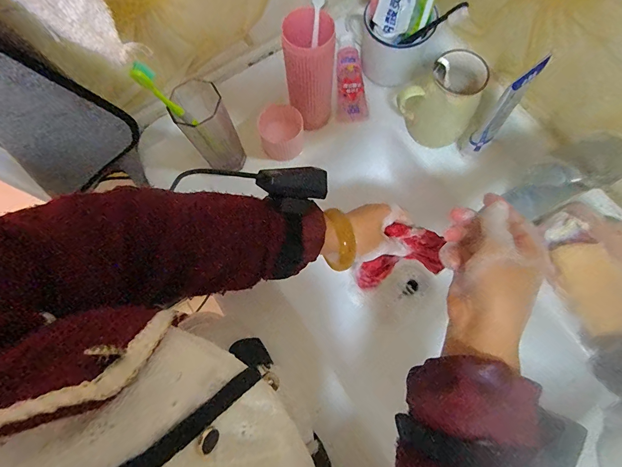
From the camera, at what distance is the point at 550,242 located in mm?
456

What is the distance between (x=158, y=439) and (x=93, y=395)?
0.051 meters

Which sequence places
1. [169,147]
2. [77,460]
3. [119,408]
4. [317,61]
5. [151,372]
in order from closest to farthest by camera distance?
1. [77,460]
2. [119,408]
3. [151,372]
4. [317,61]
5. [169,147]

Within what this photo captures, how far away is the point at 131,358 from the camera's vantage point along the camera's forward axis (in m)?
0.177

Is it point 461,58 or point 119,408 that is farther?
point 461,58

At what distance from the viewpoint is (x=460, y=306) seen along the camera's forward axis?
0.924 ft

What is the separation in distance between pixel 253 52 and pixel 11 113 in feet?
1.050

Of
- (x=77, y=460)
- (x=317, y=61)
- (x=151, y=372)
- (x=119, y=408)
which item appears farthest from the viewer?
(x=317, y=61)

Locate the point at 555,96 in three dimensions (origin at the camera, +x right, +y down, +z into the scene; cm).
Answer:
(29.6, -16.6, 42.3)

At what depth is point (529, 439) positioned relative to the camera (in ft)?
0.776

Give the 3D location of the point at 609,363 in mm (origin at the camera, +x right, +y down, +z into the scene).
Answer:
(357, 155, 418)

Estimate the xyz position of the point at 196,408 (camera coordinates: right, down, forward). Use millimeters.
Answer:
(-66, 100, 201)

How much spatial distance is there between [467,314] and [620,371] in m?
0.295

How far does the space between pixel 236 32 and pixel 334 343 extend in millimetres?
463

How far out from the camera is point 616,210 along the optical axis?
0.419m

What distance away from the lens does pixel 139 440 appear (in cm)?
17.2

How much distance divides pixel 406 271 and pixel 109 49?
0.507 meters

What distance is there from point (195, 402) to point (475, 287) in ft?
0.692

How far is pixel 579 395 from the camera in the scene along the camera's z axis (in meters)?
0.427

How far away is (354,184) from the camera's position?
0.572 m

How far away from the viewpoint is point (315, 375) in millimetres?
434

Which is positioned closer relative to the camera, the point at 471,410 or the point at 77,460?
the point at 77,460

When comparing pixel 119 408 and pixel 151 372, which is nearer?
pixel 119 408
